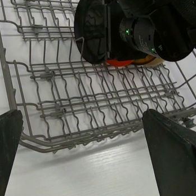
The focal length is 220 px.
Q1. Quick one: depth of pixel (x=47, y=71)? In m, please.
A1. 0.437 m.

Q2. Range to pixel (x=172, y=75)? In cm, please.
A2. 58.5 cm.

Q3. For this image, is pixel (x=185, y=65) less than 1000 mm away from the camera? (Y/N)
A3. Y.

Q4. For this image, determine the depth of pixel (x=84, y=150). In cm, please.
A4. 40.3 cm.

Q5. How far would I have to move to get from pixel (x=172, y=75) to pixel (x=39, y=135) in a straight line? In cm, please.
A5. 39.3 cm.

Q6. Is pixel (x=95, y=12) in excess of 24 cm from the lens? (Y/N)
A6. Y.

